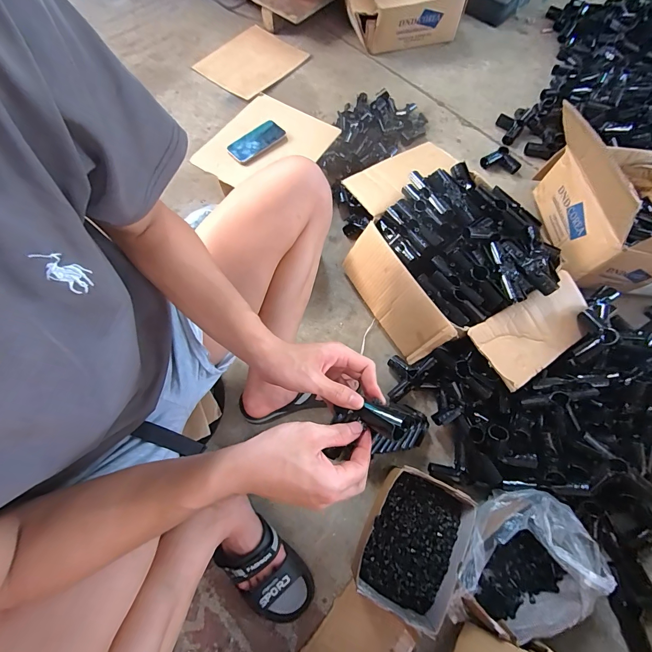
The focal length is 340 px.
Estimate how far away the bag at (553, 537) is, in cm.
56.3
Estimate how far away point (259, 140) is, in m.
0.833
